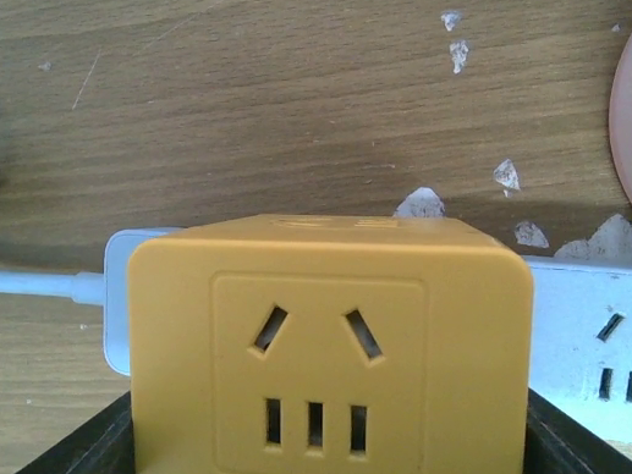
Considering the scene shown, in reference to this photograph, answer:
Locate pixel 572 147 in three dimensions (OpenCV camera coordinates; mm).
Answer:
(75, -26, 138)

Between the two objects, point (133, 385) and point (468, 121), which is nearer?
point (133, 385)

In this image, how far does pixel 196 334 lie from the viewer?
0.071m

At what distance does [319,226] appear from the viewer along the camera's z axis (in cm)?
9.8

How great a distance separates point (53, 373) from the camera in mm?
177

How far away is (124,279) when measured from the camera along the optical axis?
138mm

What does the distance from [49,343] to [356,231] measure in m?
0.144

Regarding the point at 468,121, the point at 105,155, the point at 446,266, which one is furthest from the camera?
the point at 105,155

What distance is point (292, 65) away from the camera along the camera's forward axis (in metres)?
0.151

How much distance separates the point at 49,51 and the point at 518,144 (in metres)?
0.159

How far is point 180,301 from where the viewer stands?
0.233ft

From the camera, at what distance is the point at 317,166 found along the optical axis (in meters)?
0.153

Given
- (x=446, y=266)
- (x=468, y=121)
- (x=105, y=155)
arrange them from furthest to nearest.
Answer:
(x=105, y=155), (x=468, y=121), (x=446, y=266)

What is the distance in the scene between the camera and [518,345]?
0.212 feet

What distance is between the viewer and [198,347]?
71 millimetres

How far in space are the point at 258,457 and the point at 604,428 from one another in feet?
0.311

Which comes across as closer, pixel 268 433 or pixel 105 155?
pixel 268 433

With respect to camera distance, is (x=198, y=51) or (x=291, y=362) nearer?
(x=291, y=362)

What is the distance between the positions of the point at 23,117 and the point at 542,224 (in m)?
0.177

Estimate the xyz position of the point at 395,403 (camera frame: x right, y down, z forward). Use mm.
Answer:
(11, 23, 67)

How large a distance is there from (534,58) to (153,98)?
0.120 meters

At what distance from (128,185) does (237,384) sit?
11.5cm

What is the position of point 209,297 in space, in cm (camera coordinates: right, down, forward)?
(-1.6, 0.9, 7.0)
